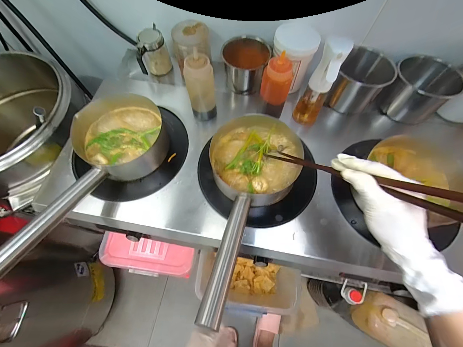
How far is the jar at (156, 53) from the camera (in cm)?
64.4
